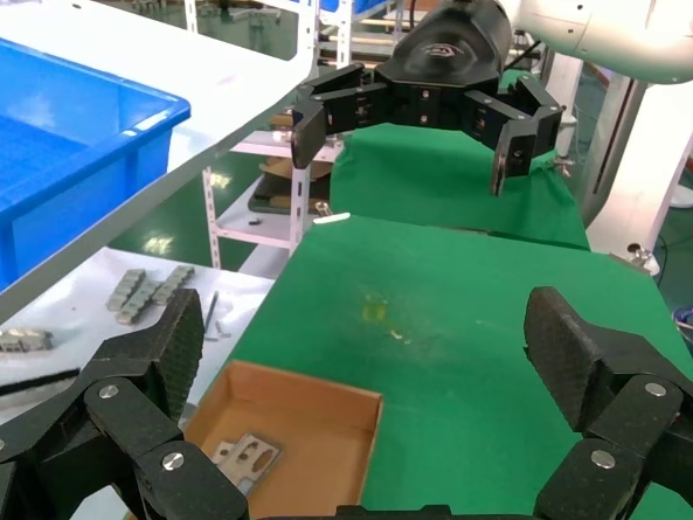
The spot at 357,146 sits 145 centimetres from the camera.
Comparing the spot at 96,15 with the spot at 650,73, the nearer to the camera is the spot at 650,73.
In terms of distance to the camera, between the spot at 85,486 and the spot at 52,163 the larger belongs to the spot at 52,163.
From where the picture was taken, the spot at 229,367 is about 57 centimetres away.
The estimated depth of the spot at 618,124 from the camera is 177 centimetres.
The spot at 650,73 lies at a distance from the spot at 85,486 of about 64 centimetres.
